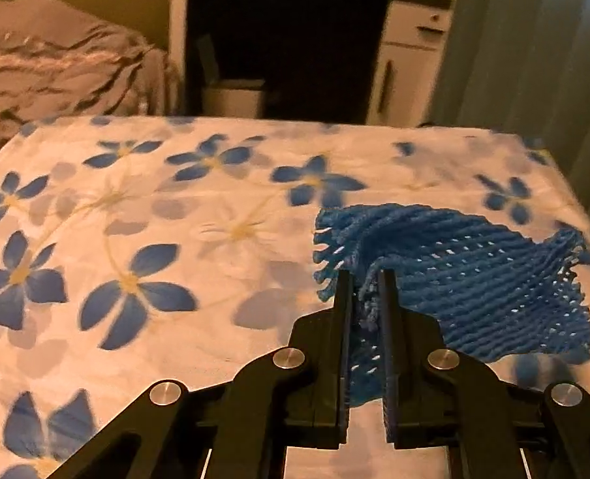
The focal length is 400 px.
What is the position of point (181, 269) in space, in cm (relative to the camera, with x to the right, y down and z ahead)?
(-9.3, 2.6, 31.6)

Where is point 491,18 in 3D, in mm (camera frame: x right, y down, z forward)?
(505, -578, 832)

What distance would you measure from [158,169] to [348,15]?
1093mm

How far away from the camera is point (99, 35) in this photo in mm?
1155

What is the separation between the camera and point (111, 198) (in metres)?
0.376

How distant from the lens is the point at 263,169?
1.432ft

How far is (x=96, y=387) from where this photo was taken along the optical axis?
0.226 metres

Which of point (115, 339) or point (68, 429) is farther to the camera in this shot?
point (115, 339)

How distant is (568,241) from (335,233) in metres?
0.105

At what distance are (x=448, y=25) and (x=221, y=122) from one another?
966 millimetres

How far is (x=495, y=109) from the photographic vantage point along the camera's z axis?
0.862 meters

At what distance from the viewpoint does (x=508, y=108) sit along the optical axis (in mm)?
804

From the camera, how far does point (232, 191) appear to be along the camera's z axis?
1.319ft

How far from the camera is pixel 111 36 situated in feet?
3.784

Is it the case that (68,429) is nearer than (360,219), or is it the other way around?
(360,219)

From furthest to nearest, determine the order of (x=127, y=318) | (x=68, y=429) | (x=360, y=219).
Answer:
(x=127, y=318)
(x=68, y=429)
(x=360, y=219)

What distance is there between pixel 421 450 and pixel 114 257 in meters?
0.274

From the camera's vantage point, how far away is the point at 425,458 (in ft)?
0.676

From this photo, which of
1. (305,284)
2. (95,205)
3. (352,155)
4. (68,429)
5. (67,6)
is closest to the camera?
(68,429)

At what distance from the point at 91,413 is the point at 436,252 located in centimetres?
22.5

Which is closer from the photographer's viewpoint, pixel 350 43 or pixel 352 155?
pixel 352 155

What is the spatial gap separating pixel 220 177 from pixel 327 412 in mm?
373

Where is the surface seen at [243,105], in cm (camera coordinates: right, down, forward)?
(-21.1, -50.7, 146.2)
